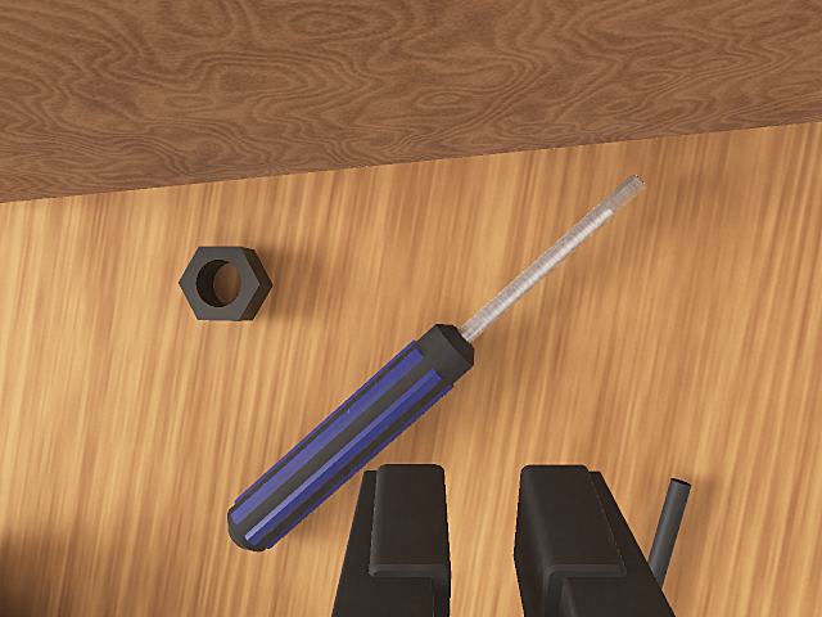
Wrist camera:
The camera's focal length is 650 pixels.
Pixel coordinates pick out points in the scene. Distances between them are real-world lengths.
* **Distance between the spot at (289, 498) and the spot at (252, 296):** 5 centimetres
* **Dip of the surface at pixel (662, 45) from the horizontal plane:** 90 deg
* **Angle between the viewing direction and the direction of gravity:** 8 deg
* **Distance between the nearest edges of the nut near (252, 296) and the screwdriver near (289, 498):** 3 centimetres
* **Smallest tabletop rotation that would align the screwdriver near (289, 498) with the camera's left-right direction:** 42 deg
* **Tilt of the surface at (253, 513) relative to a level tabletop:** 7 deg
